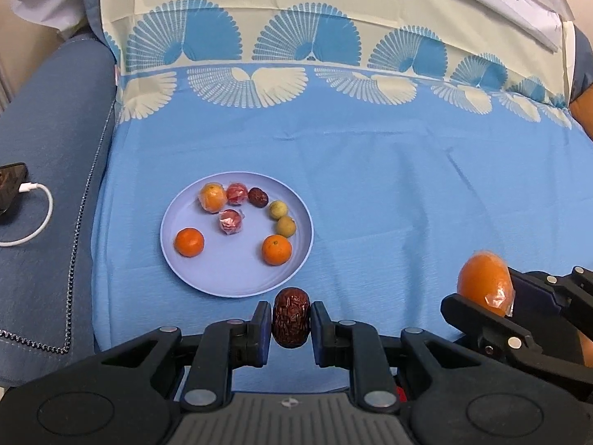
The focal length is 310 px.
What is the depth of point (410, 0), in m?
0.58
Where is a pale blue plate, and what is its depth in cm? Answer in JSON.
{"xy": [229, 268], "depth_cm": 37.7}
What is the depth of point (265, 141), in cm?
52.8
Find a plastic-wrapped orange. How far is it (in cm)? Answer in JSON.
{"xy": [485, 279], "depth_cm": 13.8}
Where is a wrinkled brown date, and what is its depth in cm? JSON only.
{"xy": [291, 316], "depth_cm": 13.1}
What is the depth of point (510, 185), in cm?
53.8
